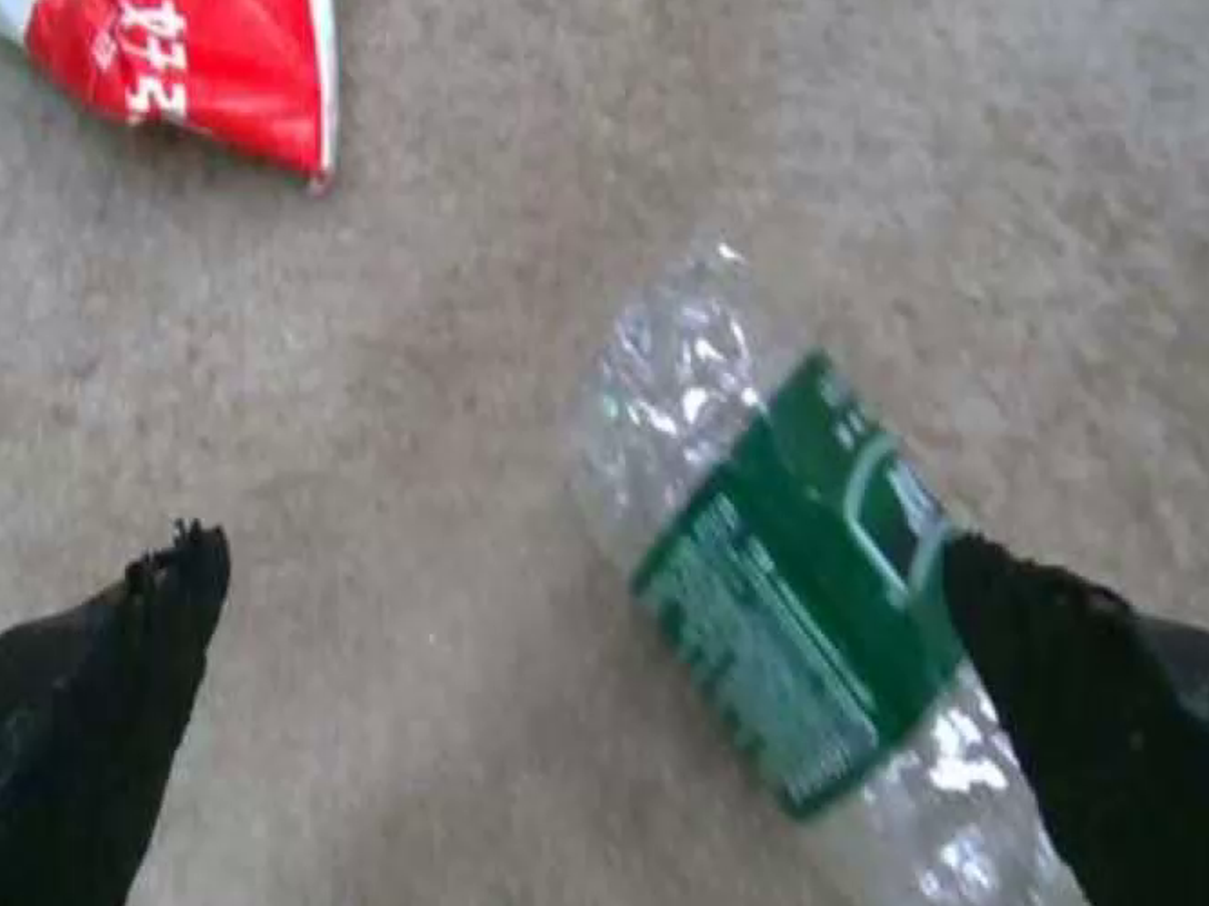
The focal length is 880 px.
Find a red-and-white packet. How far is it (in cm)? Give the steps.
Pixel: (174, 17)
Edges: (20, 46), (338, 46)
Span in pixels = 338 - 20 = 318 px
Actual span: about 8.4 cm
Depth = focal length * actual span / span in pixels = 880 * 8.4 / 318 = 23.2 cm
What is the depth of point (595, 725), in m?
0.220
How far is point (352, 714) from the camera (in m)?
0.220
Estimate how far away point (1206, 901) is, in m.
0.081
